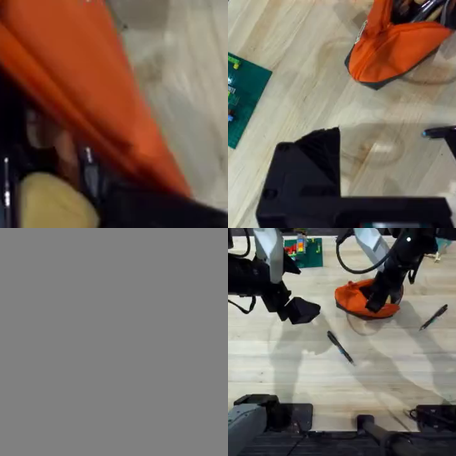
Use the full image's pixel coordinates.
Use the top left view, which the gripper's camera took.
Range to the surface at column 122, row 21 in centimetres? Digits only. 26.1
Depth estimate for the surface at column 201, row 131, please. [centimetres] Digits only. 28.6
From the camera's point of view, is the surface at column 192, row 183 more than 10 centimetres away? yes
Distance of the surface at column 196, row 177 from the lens in centimetres? Digits only. 29.3
At what distance from the camera does the surface at column 155, row 116 appear in centimetres? Digits only. 27.8
